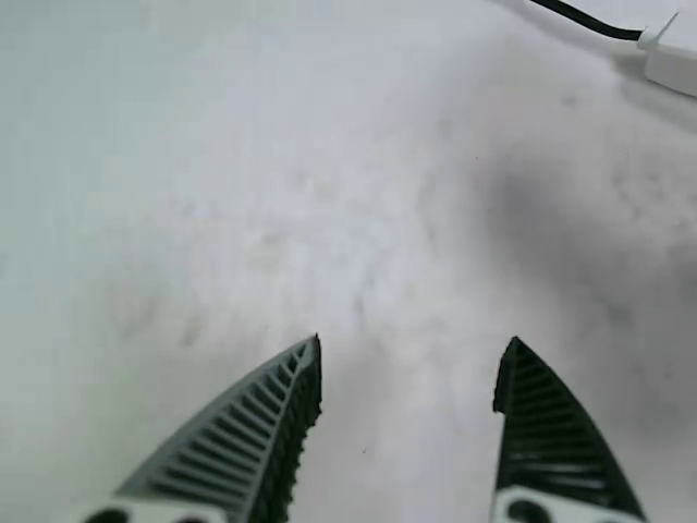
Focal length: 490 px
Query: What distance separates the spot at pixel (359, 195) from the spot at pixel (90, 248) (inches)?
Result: 5
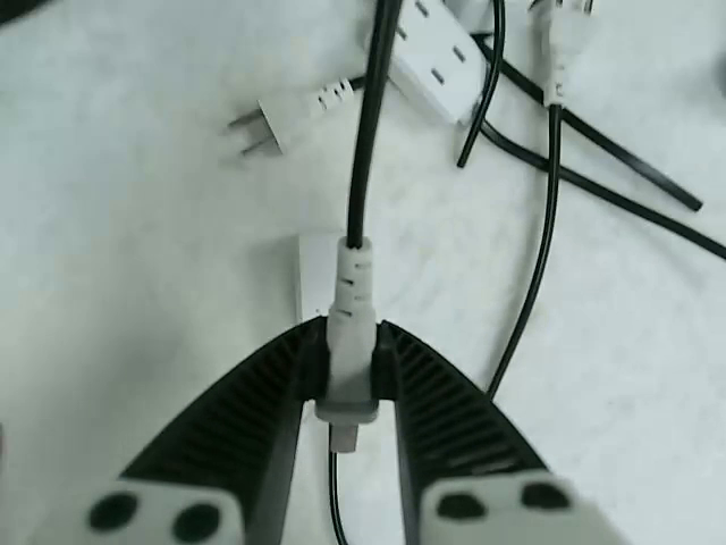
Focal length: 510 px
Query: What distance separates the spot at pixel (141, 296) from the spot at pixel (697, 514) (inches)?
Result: 10
